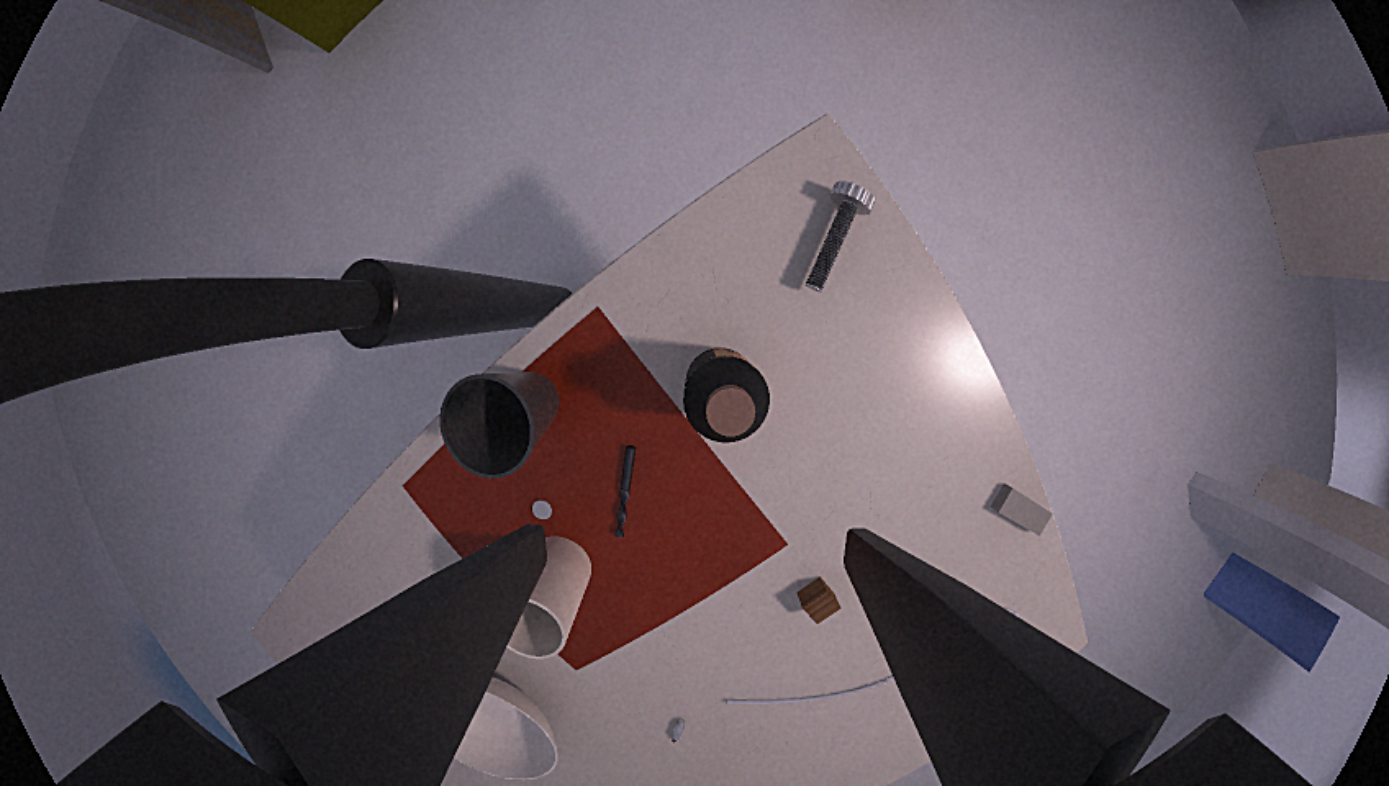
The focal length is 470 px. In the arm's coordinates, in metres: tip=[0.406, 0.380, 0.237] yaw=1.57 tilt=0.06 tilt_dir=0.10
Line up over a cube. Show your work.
Cube: at (818, 600)
Spot straight below the gripper: (695, 422)
Error right in the image ≈ 0.121 m
Error up in the image ≈ -0.194 m
Image right, in the arm's axes = (cos(yaw), sin(yaw)) = (cos(1.57), sin(1.57)) = (0.001, 1.000)
Image up, in the arm's axes = (-sin(yaw), cos(yaw)) = (-1.000, 0.001)
Move = error right · image right + error up · image up = 0.121 · (0.001, 1.000) + (-0.194) · (-1.000, 0.001) = (0.194, 0.121) m
Goal = tip + move = (0.406, 0.380) + (0.194, 0.121) = (0.600, 0.501) m
Distance to move = √(0.194² + 0.121²) = 0.229 m
Lined up to begin with (within 0.02 m)? 0.229 ≥ 0.02, so no
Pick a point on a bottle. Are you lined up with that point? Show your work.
Bottle: at (726, 400)
Spot straight below the gripper: (695, 422)
Error right in the image ≈ 0.019 m
Error up in the image ≈ 0.021 m
Image right, in the arm's axes = (cos(yaw), sin(yaw)) = (cos(1.57), sin(1.57)) = (0.001, 1.000)
Image up, in the arm's axes = (-sin(yaw), cos(yaw)) = (-1.000, 0.001)
Move = error right · image right + error up · image up = 0.019 · (0.001, 1.000) + 0.021 · (-1.000, 0.001) = (-0.021, 0.019) m
Goal = tip + move = (0.406, 0.380) + (-0.021, 0.019) = (0.385, 0.399) m
Distance to move = √((-0.021)² + 0.019²) = 0.028 m
Lined up (within 0.02 m)? 0.028 ≥ 0.02, so no
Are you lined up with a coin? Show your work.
Coin: at (542, 510)
Spot straight below the gripper: (695, 422)
Error right in the image ≈ -0.146 m
Error up in the image ≈ -0.110 m
Image right, in the arm's axes = (cos(yaw), sin(yaw)) = (cos(1.57), sin(1.57)) = (0.001, 1.000)
Image up, in the arm's axes = (-sin(yaw), cos(yaw)) = (-1.000, 0.001)
Move = error right · image right + error up · image up = -0.146 · (0.001, 1.000) + (-0.110) · (-1.000, 0.001) = (0.110, -0.146) m
Goal = tip + move = (0.406, 0.380) + (0.110, -0.146) = (0.516, 0.234) m
Distance to move = √(0.110² + (-0.146)²) = 0.183 m
Lined up (within 0.02 m)? 0.183 ≥ 0.02, so no
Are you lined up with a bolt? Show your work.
Bolt: at (849, 205)
Spot straight below the gripper: (695, 422)
Error right in the image ≈ 0.128 m
Error up in the image ≈ 0.168 m
Image right, in the arm's axes = (cos(yaw), sin(yaw)) = (cos(1.57), sin(1.57)) = (0.001, 1.000)
Image up, in the arm's axes = (-sin(yaw), cos(yaw)) = (-1.000, 0.001)
Move = error right · image right + error up · image up = 0.128 · (0.001, 1.000) + 0.168 · (-1.000, 0.001) = (-0.168, 0.128) m
Goal = tip + move = (0.406, 0.380) + (-0.168, 0.128) = (0.238, 0.508) m
Distance to move = √((-0.168)² + 0.128²) = 0.211 m
Lined up (within 0.02 m)? 0.211 ≥ 0.02, so no
